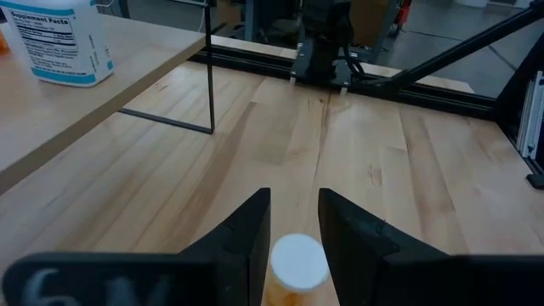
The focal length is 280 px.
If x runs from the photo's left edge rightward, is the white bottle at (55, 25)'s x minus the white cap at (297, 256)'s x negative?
Yes
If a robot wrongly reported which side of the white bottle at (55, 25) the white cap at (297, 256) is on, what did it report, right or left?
Left
